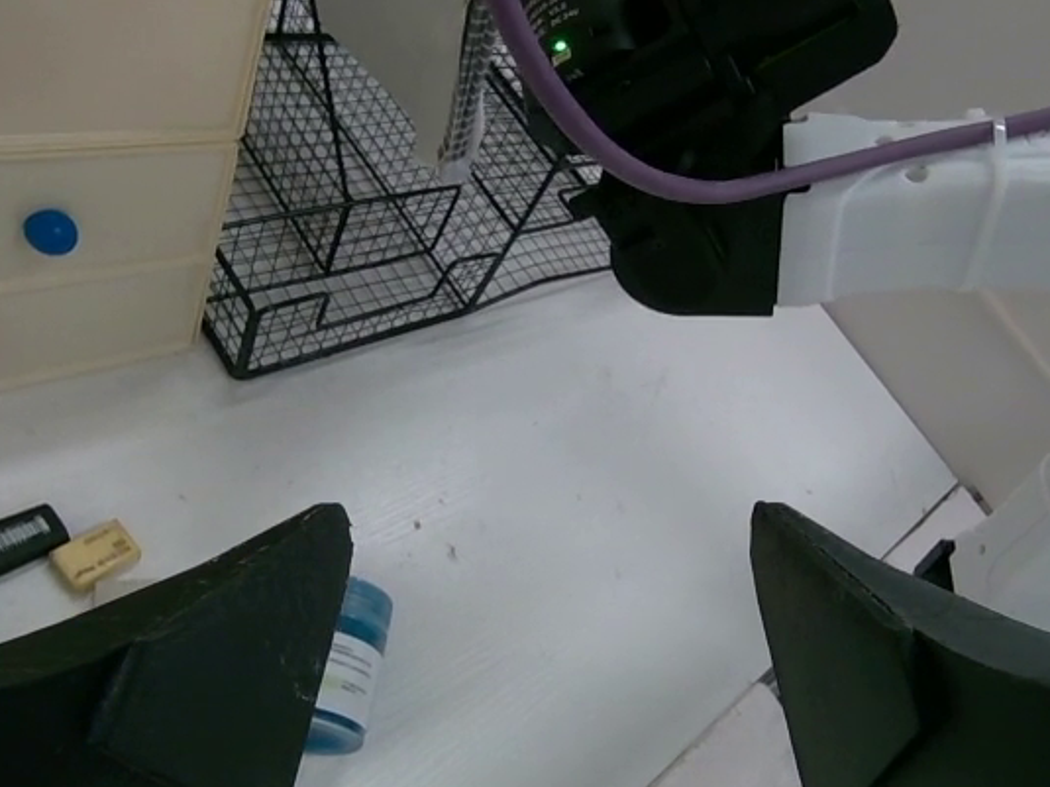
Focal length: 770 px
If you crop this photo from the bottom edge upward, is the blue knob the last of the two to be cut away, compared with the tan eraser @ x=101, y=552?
yes
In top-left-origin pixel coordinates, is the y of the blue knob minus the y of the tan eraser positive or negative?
negative
